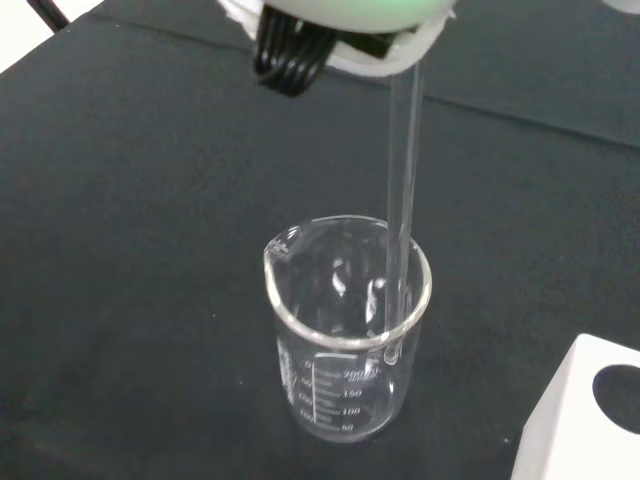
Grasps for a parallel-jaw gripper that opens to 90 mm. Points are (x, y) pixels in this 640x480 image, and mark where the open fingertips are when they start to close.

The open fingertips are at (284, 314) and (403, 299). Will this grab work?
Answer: No

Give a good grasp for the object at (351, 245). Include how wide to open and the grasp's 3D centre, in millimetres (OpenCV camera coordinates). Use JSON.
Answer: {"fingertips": [[243, 309], [446, 317]], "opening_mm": 90, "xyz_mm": [10, 32, 270]}

